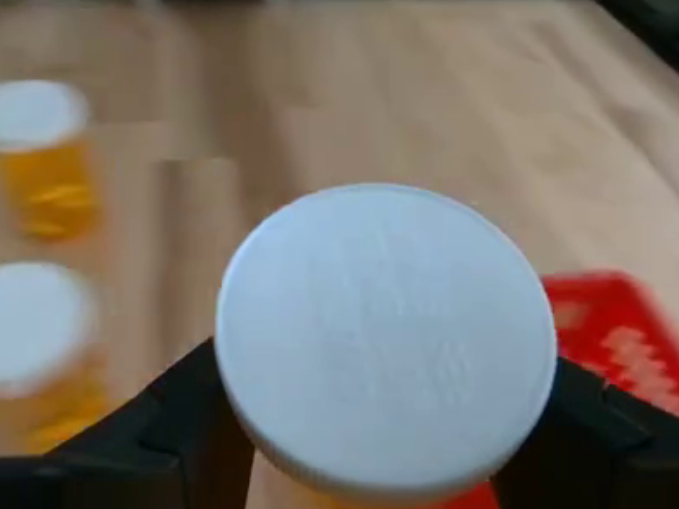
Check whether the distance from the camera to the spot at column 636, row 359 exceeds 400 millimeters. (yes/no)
No.
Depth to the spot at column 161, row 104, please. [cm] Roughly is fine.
36 centimeters.
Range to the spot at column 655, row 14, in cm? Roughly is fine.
49 centimeters.
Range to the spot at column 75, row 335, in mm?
168 millimeters.
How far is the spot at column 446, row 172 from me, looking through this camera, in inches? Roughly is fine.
14 inches.
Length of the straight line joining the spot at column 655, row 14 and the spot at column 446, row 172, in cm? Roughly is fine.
30 centimeters.
